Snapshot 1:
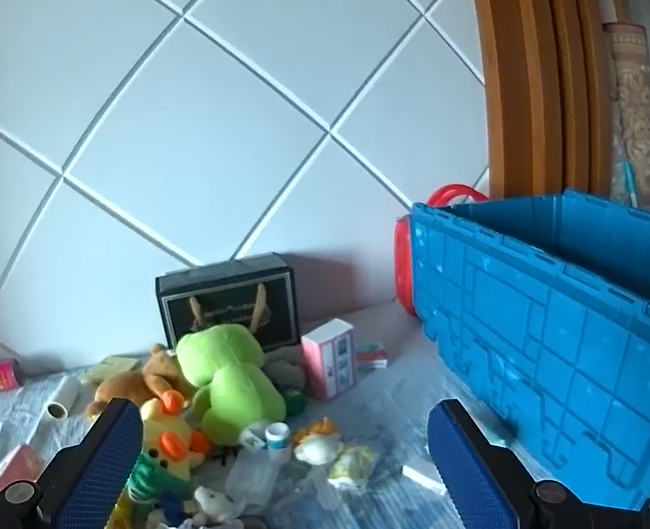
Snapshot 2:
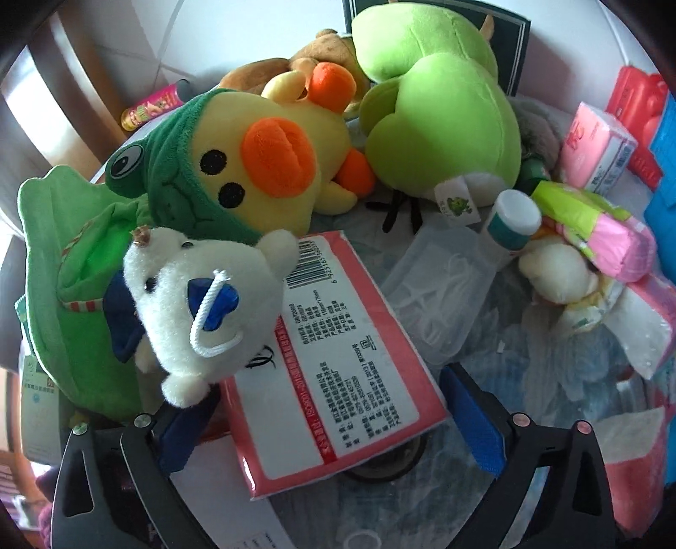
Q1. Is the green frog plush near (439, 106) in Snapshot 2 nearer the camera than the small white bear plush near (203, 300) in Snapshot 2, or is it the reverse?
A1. small white bear plush

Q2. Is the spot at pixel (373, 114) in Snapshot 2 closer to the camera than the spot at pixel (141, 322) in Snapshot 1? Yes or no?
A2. Yes.

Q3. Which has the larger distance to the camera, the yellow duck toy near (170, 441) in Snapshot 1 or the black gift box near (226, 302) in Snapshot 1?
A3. black gift box

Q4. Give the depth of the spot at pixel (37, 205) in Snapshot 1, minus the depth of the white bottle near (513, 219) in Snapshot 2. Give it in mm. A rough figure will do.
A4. 632

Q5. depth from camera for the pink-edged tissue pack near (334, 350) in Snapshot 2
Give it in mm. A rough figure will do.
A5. 95

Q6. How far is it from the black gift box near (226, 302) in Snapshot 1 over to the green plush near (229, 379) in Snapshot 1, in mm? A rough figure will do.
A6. 242

